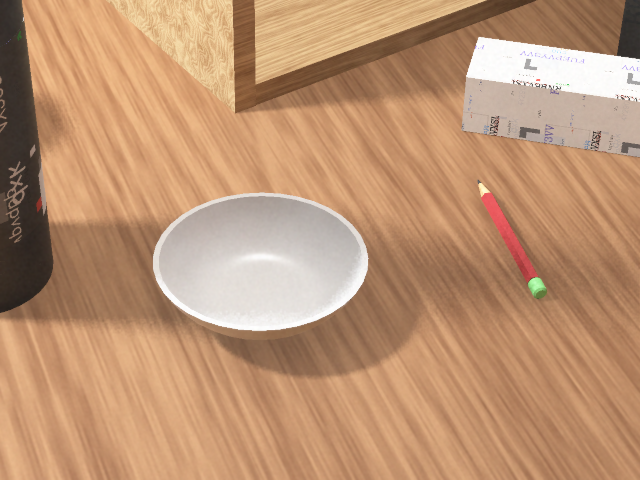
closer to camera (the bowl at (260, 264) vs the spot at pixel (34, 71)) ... The bowl at (260, 264)
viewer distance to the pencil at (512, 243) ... 32.5 inches
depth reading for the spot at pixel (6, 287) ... 30.7 inches
